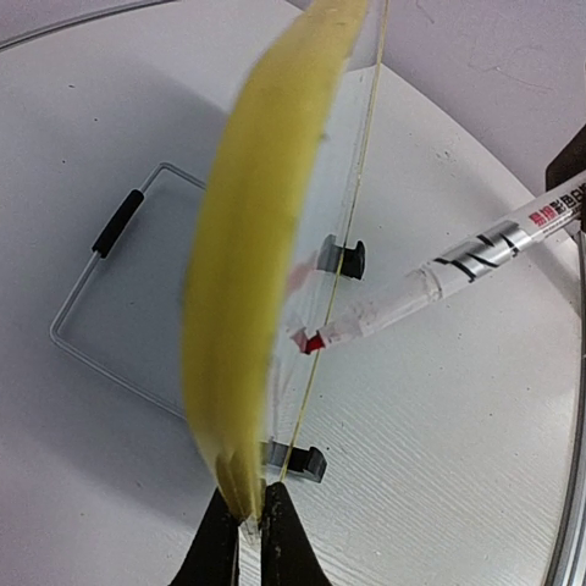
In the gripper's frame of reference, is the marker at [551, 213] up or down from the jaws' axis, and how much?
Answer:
The gripper should go 6.6 centimetres up.
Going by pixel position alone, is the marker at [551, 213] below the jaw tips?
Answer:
No.
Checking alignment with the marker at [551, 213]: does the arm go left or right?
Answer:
Right, no doubt.
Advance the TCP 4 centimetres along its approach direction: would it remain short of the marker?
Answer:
No.
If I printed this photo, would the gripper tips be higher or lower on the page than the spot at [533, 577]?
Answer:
The gripper tips are higher in the photo.
